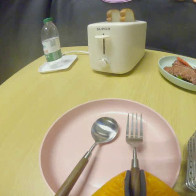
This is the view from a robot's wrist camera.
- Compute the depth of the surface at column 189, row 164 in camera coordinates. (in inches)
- ~5 inches.
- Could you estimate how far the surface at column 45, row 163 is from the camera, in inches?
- ~7 inches.
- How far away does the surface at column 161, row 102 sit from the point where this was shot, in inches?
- ~10 inches.
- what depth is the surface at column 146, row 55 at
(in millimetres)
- ~485 millimetres.
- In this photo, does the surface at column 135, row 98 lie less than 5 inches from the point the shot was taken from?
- No.
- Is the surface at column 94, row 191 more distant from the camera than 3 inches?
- Yes.
